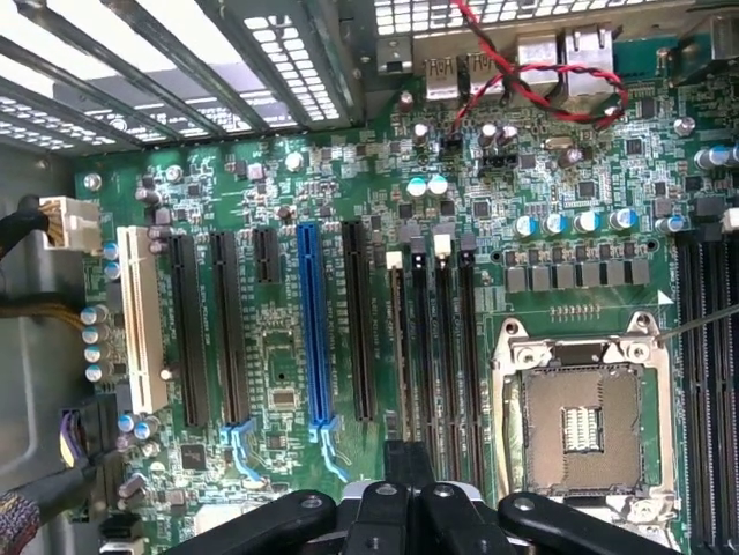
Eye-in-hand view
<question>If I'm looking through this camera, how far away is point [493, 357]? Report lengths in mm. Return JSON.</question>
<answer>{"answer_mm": 204}</answer>
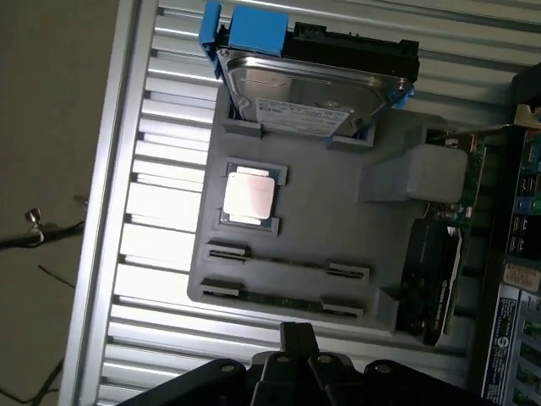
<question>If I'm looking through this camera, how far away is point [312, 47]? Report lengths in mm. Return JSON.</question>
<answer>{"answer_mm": 162}</answer>
